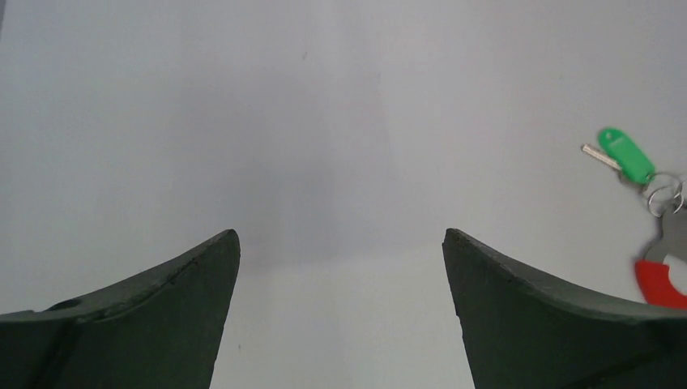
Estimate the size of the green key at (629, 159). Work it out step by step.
Physical size ≈ 4.8 cm
Edges: (604, 130), (649, 182)
Size in pixels = √((649 - 604)² + (182 - 130)²) = 69 px
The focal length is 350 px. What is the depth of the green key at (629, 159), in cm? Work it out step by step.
Distance = focal length × physical size / size in pixels = 350 × 4.8 / 69 = 24.3 cm
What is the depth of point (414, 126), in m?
0.26
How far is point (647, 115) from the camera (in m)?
0.27
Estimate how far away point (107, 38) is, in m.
0.28
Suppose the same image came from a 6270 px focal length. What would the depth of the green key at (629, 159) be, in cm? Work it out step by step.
Distance = focal length × physical size / size in pixels = 6270 × 4.8 / 69 = 436.2 cm
